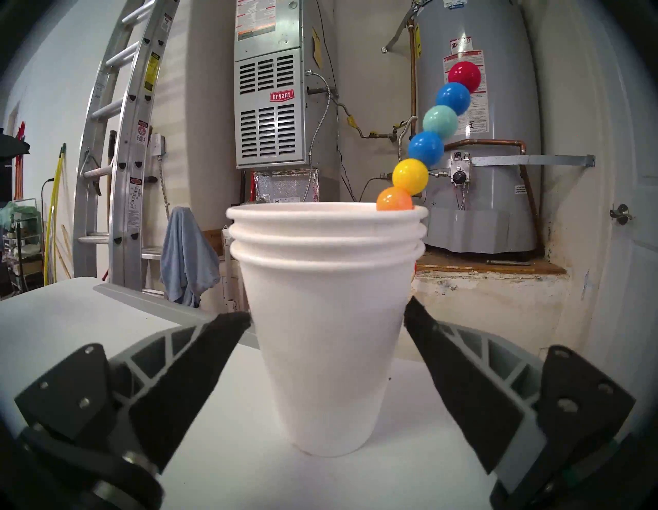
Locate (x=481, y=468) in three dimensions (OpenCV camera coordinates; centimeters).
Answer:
(7.9, 11.1, 9.9)

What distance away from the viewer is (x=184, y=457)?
0.354ft

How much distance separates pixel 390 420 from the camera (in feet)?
0.46

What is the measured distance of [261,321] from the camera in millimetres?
99

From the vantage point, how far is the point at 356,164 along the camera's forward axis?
1.72 m

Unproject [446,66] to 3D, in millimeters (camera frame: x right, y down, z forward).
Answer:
(560, -844, 1023)

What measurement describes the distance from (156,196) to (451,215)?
1506 mm

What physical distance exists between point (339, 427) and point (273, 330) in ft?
0.19

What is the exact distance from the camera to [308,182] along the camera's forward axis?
1262mm

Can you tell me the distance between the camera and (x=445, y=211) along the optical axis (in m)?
1.07

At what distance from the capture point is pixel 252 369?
0.19 meters

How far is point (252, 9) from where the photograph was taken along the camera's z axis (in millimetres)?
992

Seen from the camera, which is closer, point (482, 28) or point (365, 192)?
point (482, 28)

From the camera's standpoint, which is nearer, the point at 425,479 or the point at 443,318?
the point at 425,479

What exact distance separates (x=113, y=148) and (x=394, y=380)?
1.92 meters

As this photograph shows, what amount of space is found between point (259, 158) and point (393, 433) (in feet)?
3.87
